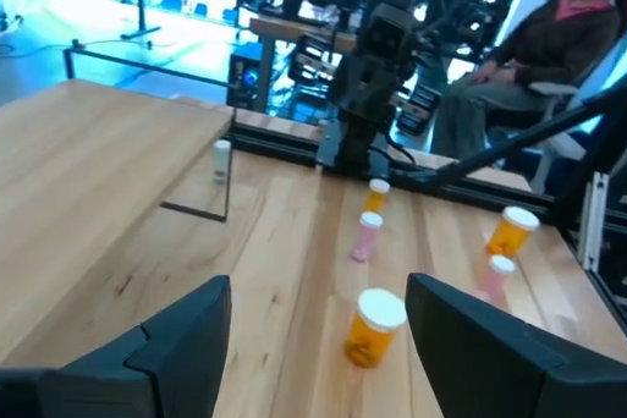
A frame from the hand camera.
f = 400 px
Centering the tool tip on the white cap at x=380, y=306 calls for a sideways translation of 78 mm right.
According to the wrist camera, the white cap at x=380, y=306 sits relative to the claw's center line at 137 mm down.
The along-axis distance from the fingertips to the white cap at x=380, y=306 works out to 215 mm.
